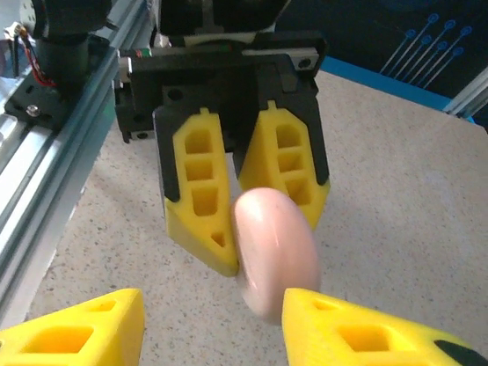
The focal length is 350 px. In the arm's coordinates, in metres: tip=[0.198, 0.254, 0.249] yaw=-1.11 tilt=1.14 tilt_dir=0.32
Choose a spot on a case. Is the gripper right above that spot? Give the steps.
Case: pixel (276, 240)
Spot straight below the gripper: below the picture
Gap right in the picture: about 0.021 m
Gap up in the picture: about 0.021 m
Picture right, in the arm's axes = (cos(yaw), sin(yaw)) = (cos(-1.11), sin(-1.11)) = (0.445, -0.896)
Picture up, in the arm's axes = (-sin(yaw), cos(yaw)) = (0.896, 0.445)
Move = gap right * picture right + gap up * picture up = 0.021 * (0.445, -0.896) + 0.021 * (0.896, 0.445) = (0.028, -0.009) m
Target = tip + move = (0.198, 0.254) + (0.028, -0.009) = (0.226, 0.245) m
Distance to move = sqrt(0.028^2 + (-0.009)^2) = 0.029 m
Lined up (within 0.02 m)? 0.029 >= 0.02, so no
